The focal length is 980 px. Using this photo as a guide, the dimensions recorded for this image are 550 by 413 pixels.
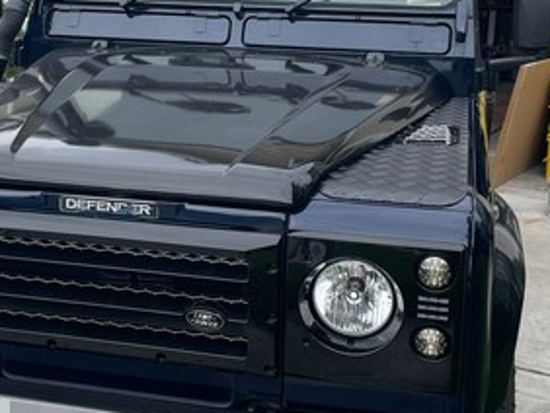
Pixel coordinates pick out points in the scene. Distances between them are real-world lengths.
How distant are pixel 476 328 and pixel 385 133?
731mm

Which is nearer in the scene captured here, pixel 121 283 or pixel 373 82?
pixel 121 283

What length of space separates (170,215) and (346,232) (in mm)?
422

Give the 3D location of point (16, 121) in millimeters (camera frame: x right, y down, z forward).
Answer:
(-738, -241, 2752)

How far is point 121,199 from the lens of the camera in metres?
2.38

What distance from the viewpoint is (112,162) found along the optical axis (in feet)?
8.02

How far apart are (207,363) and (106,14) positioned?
1657 millimetres

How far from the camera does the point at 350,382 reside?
2342 mm

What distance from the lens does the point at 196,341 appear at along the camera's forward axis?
2414mm

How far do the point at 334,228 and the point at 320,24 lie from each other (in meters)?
1.33

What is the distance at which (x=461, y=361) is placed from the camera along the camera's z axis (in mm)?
2299

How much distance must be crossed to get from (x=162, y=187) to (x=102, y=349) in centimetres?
45

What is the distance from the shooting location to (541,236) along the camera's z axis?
632cm

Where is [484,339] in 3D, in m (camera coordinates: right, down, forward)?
(0.48, 0.30, 2.32)

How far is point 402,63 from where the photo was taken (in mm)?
3372

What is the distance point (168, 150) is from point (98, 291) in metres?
0.40

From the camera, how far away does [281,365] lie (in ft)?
7.75

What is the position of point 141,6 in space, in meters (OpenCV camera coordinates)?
(-0.49, -0.73, 3.53)

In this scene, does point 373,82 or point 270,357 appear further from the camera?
point 373,82

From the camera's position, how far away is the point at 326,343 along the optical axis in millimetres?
2328

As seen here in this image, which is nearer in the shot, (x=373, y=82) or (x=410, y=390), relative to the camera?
(x=410, y=390)
